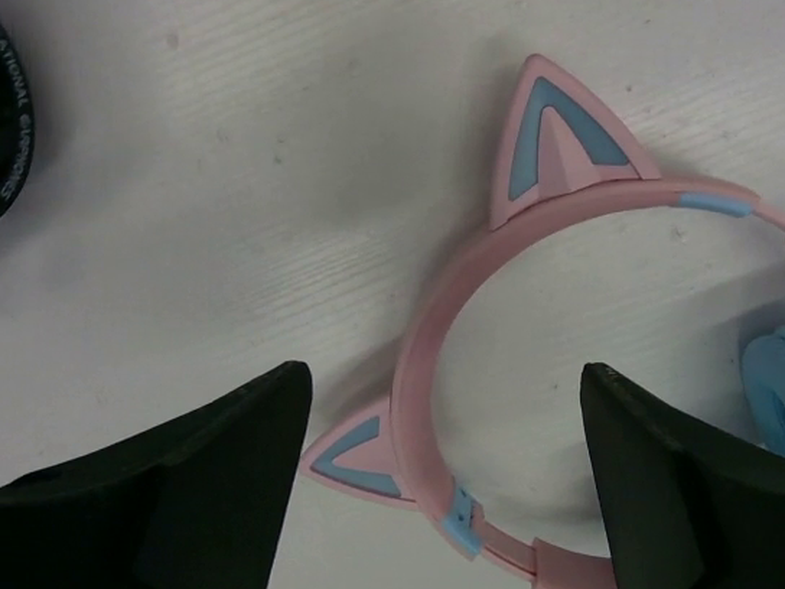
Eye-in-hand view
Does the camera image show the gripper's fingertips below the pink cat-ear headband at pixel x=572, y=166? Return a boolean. True
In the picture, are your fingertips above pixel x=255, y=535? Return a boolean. True
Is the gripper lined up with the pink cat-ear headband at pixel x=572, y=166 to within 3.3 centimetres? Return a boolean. False
